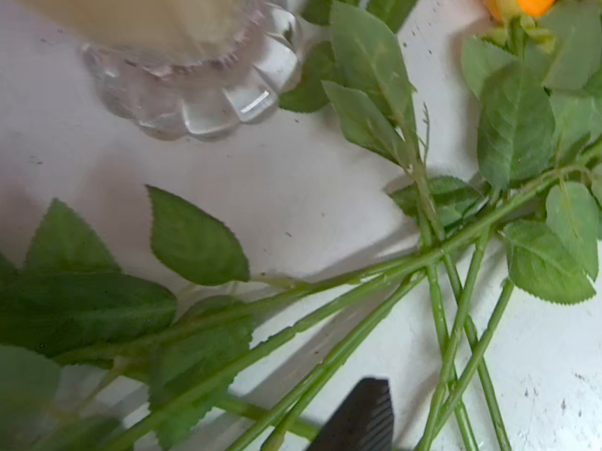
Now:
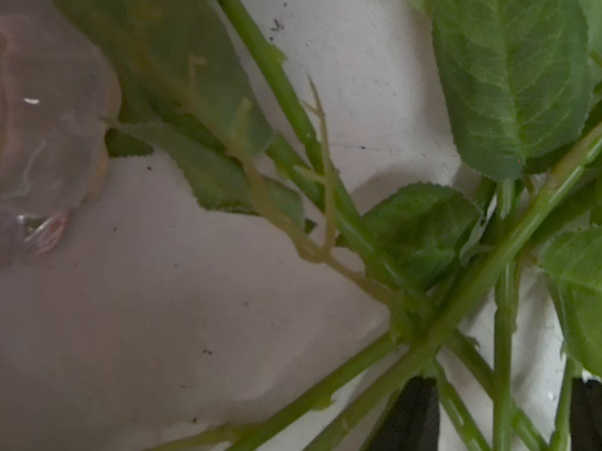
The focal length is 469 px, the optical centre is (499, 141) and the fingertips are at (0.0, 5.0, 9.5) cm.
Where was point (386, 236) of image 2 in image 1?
[433, 194]
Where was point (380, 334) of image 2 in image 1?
[404, 251]
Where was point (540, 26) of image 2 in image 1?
[535, 120]
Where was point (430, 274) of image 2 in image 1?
[446, 220]
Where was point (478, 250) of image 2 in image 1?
[473, 217]
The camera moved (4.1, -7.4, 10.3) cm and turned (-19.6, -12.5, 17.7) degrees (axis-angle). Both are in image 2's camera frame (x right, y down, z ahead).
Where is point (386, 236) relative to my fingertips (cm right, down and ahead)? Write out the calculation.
Match in image 1: (433, 194)
Lens distortion: small
With the camera's turn undone = (433, 194) rotated by (19.6, 12.5, -17.7) degrees = (529, 35)
Parallax in y = 35 − 236 = -201 px
Pixels from centre = 35 − 141 = -106 px
Depth = (focal length × move down − pixels from centre × move ahead) / parallax = (469 × (-7.4) − (-106) × 10.3) / (-201) = (-3470.6 − (-1091.8)) / (-201) = -2378.8 / (-201) = 11.8 cm
Right of the camera ≈ -2.9 cm
Down from the camera ≈ 2.2 cm
Offset = (right, down, depth) − fingertips = (-2.9, 2.2, 11.8) − (0.0, 5.0, 9.5) = (-2.9, -2.8, 2.3) cm
Would closing now pinch that exact spot? no
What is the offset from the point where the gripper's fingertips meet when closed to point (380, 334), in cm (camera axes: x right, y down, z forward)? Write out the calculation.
Match in image 1: (404, 251)
Lens distortion: small
With the camera's turn undone = (404, 251) rotated by (19.6, 12.5, -17.7) degrees = (520, 97)
Parallax in y = 97 − 334 = -237 px
Pixels from centre = 97 − 141 = -44 px
Depth = (focal length × move down − pixels from centre × move ahead) / parallax = (469 × (-7.4) − (-44) × 10.3) / (-237) = (-3470.6 − (-453.2)) / (-237) = -3017.4 / (-237) = 12.7 cm
Right of the camera ≈ -3.2 cm
Down from the camera ≈ 4.9 cm
Offset = (right, down, depth) − fingertips = (-3.2, 4.9, 12.7) − (0.0, 5.0, 9.5) = (-3.2, -0.1, 3.2) cm
Would closing now pinch that exact spot? no
